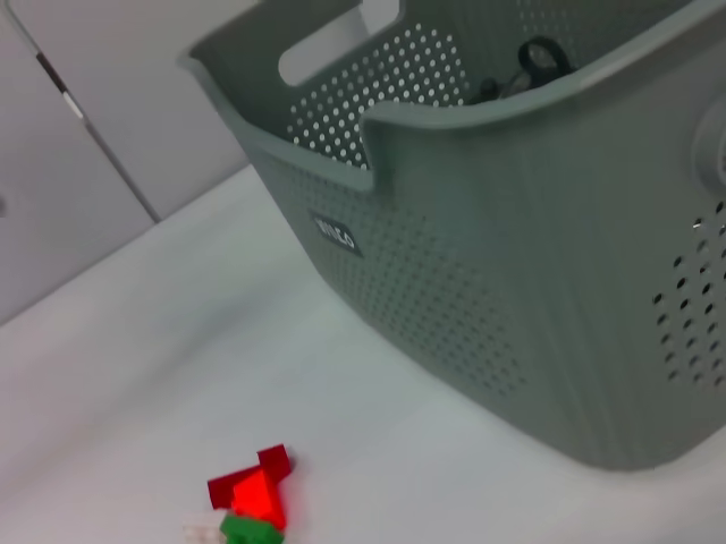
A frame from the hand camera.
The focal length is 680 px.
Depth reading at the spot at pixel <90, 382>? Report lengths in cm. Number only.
57.1
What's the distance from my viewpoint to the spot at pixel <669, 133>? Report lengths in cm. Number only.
20.3
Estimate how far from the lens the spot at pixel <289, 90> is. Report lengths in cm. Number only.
49.8
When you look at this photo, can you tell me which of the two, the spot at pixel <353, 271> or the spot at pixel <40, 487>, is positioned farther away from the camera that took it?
spot at pixel <40, 487>
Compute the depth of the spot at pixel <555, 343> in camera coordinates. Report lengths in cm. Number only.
24.9
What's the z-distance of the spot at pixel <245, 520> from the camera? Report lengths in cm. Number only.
36.2
